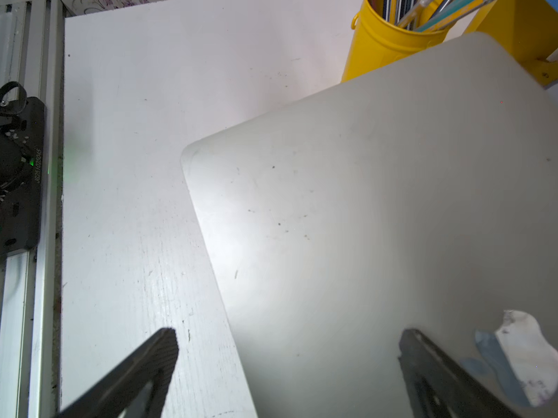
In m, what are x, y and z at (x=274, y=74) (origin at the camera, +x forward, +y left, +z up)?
(0.345, 0.007, 0.185)

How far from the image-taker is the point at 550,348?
9.2cm

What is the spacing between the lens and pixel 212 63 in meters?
0.355

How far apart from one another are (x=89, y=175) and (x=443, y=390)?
373 mm

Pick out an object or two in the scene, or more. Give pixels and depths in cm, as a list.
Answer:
- apple logo [522, 354]: 9.2 cm

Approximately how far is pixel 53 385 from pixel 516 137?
15.89 inches

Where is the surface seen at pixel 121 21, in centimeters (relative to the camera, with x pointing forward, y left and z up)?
(39.0, 26.1, 28.9)

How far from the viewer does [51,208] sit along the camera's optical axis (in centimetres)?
27.3

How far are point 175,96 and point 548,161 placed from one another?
38.1cm

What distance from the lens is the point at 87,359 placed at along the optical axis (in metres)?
0.227

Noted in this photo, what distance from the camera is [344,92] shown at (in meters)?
0.139

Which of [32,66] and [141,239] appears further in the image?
[32,66]

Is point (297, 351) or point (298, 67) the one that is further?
point (298, 67)

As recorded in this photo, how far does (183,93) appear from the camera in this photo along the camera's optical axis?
13.24 inches

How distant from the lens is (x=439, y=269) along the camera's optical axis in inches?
4.19

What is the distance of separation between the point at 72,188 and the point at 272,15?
38.3 centimetres

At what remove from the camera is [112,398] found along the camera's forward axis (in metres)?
0.064

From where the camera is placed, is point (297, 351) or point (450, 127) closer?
point (297, 351)
